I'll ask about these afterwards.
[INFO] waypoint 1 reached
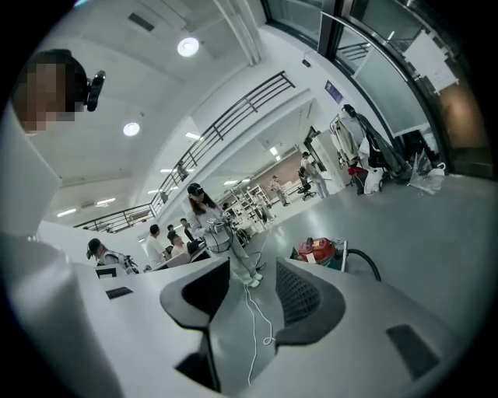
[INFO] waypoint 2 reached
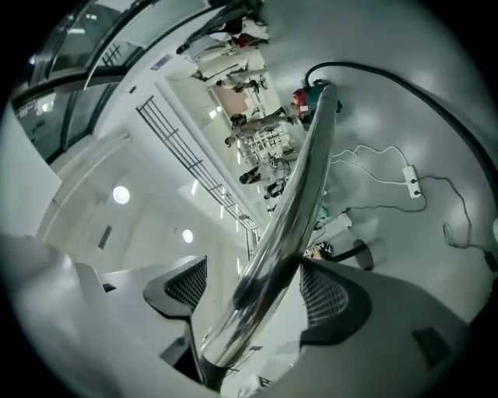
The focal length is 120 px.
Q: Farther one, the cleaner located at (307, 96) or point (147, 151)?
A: point (147, 151)
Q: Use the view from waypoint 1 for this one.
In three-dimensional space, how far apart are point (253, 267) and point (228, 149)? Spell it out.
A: two hundred ninety-five centimetres
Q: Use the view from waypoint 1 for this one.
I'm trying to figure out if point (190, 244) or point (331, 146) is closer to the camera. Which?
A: point (190, 244)
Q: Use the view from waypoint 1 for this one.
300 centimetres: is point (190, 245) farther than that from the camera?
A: no
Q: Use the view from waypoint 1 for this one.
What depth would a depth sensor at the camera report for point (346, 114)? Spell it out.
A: one hundred thirty-seven centimetres
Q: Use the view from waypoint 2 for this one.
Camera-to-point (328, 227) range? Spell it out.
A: one hundred eighty centimetres
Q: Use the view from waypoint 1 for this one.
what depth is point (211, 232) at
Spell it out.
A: one hundred thirty centimetres
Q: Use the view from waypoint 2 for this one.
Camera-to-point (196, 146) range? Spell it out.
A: three hundred twenty centimetres
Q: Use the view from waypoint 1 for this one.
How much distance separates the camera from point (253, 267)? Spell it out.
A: one hundred fifty-eight centimetres
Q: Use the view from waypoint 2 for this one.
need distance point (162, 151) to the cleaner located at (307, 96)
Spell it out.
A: four hundred forty-one centimetres
